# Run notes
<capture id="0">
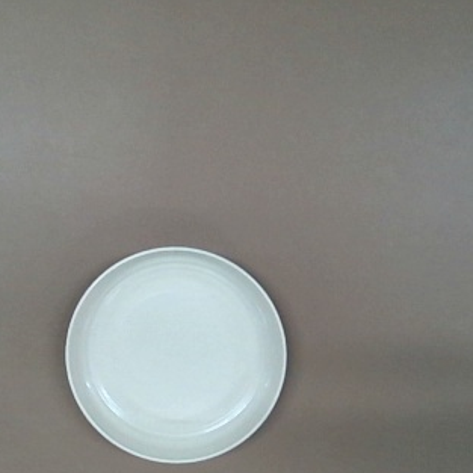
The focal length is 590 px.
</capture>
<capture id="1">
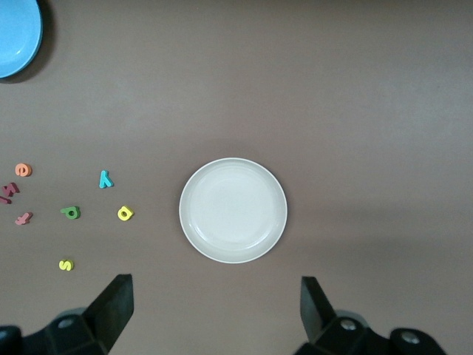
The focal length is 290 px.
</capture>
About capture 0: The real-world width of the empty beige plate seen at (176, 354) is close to 198 mm.
